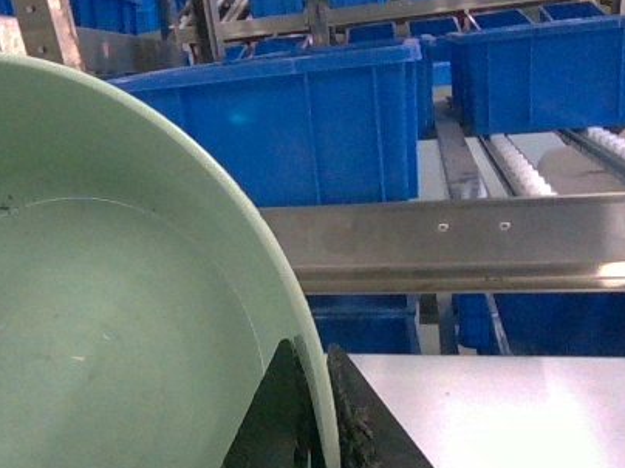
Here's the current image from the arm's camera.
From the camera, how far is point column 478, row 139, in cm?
103.1 cm
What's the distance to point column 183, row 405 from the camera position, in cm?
11.8 cm
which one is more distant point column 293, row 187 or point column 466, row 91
point column 466, row 91
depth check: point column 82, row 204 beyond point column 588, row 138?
nope
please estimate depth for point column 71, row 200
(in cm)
12.0 cm
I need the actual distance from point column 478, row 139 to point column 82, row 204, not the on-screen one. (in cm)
97.4 cm
